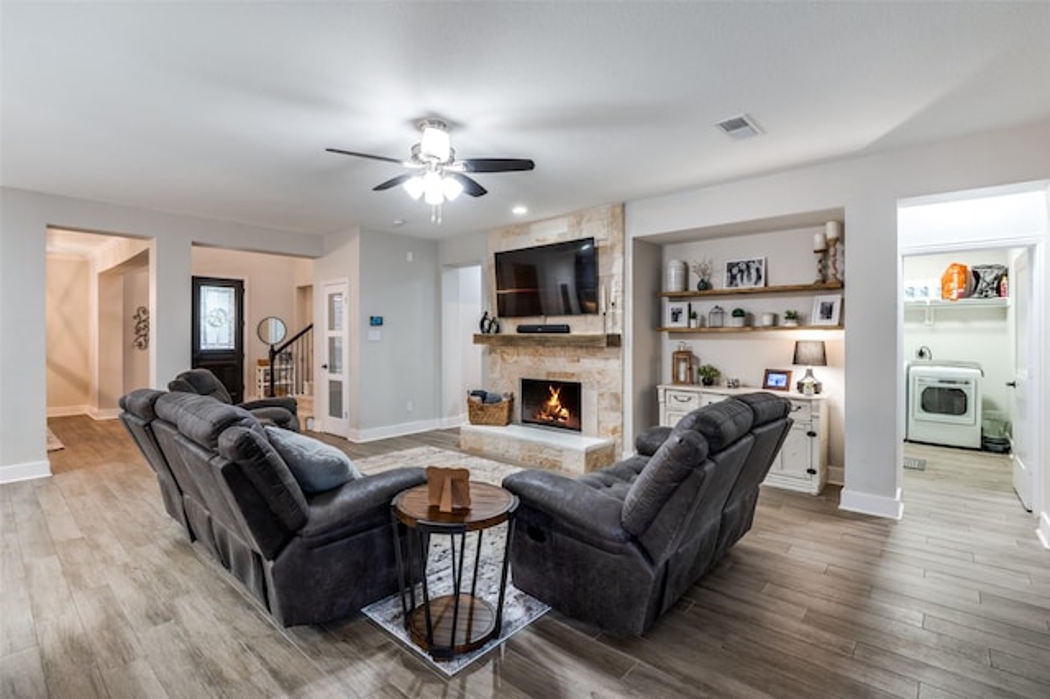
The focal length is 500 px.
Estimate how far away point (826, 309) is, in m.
4.469
